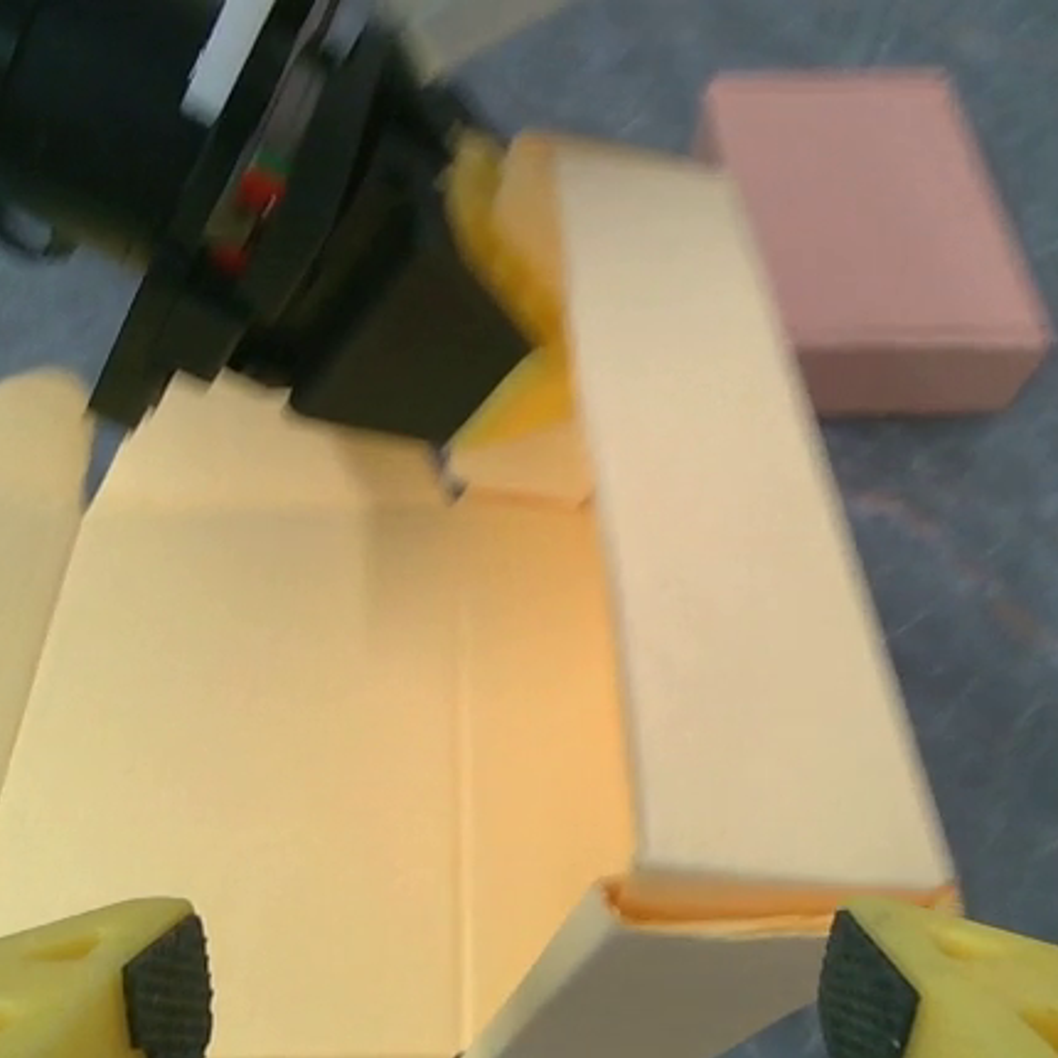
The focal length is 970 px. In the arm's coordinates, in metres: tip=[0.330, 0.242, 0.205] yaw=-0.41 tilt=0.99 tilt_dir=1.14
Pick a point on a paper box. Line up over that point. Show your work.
Paper box: pixel (510, 786)
Spot straight below the gripper: (501, 1017)
Offset right in the picture ~ 0.004 m
Offset up in the picture ~ 0.057 m
Picture right, in the arm's axes = (cos(yaw), sin(yaw)) = (cos(-0.41), sin(-0.41)) = (0.917, -0.399)
Picture up, in the arm's axes = (-sin(yaw), cos(yaw)) = (0.399, 0.917)
Move = offset right * picture right + offset up * picture up = 0.004 * (0.917, -0.399) + 0.057 * (0.399, 0.917) = (0.026, 0.051) m
Goal = tip + move = (0.330, 0.242) + (0.026, 0.051) = (0.356, 0.293) m
Distance to move = sqrt(0.026**2 + 0.051**2) = 0.057 m
Lined up to begin with (within 0.02 m)? 0.057 >= 0.02, so no
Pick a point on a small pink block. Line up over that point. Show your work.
Small pink block: pixel (909, 301)
Spot straight below the gripper: (501, 1017)
Offset right in the picture ~ 0.145 m
Offset up in the picture ~ 0.241 m
Picture right, in the arm's axes = (cos(yaw), sin(yaw)) = (cos(-0.41), sin(-0.41)) = (0.917, -0.399)
Picture up, in the arm's axes = (-sin(yaw), cos(yaw)) = (0.399, 0.917)
Move = offset right * picture right + offset up * picture up = 0.145 * (0.917, -0.399) + 0.241 * (0.399, 0.917) = (0.229, 0.163) m
Goal = tip + move = (0.330, 0.242) + (0.229, 0.163) = (0.559, 0.405) m
Distance to move = sqrt(0.229**2 + 0.163**2) = 0.281 m
Lined up to begin with (within 0.02 m)? 0.281 >= 0.02, so no
